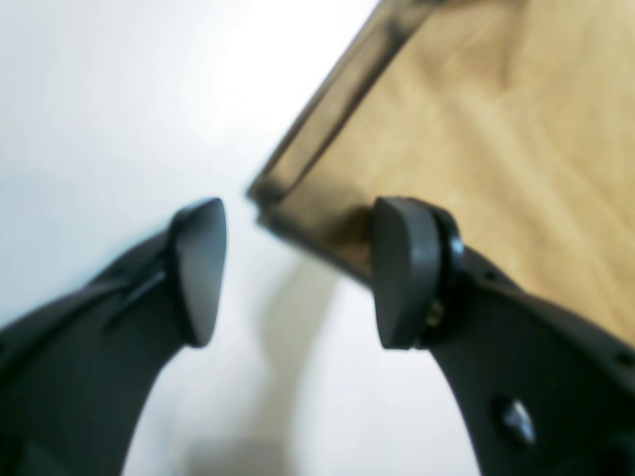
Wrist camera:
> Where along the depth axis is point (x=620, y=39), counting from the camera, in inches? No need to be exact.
7 in
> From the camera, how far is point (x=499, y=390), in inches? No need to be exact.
3 in
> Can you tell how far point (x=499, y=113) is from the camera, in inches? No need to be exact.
6 in
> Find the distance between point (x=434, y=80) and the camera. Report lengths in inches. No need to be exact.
6 in
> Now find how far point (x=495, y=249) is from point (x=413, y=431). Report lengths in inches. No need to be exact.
4 in
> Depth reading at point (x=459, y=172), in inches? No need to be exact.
6 in
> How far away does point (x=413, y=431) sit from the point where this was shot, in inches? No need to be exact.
7 in
